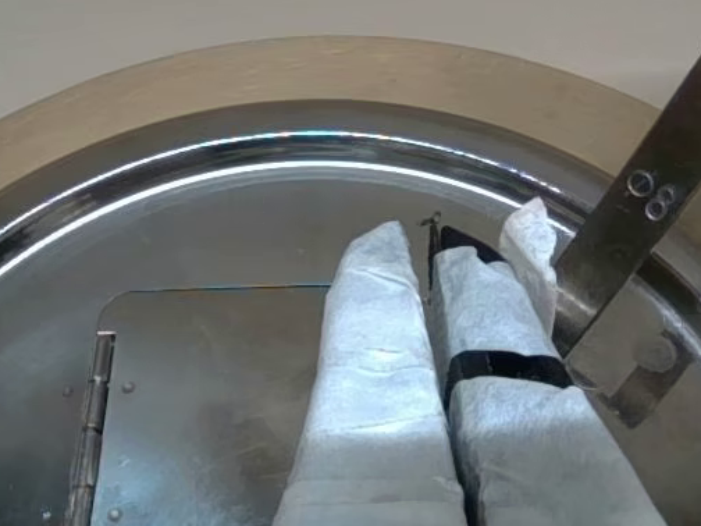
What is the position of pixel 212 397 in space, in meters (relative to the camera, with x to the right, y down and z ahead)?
(-0.030, 0.029, 0.195)

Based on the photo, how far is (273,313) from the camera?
0.205m

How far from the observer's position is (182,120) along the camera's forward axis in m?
0.231

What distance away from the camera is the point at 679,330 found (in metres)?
0.191

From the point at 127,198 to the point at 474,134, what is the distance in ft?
0.288

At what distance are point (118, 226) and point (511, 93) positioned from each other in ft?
0.343

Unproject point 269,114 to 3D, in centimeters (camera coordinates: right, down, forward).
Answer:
(-2.1, -3.8, 23.1)

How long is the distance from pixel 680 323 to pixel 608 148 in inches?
2.04

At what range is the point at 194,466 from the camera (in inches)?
7.35

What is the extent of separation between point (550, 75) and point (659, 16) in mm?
44

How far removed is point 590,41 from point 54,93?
0.492 feet

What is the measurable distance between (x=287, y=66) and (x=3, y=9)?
0.304ft

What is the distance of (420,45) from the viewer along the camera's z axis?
24.3 centimetres

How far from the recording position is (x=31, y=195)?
0.722 ft

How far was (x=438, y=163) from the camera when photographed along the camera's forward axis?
0.224 meters

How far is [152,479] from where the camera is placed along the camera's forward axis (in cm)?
18.6

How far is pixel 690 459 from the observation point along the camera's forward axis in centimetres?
17.8

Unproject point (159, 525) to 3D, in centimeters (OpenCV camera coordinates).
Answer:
(-3.9, 5.4, 18.1)
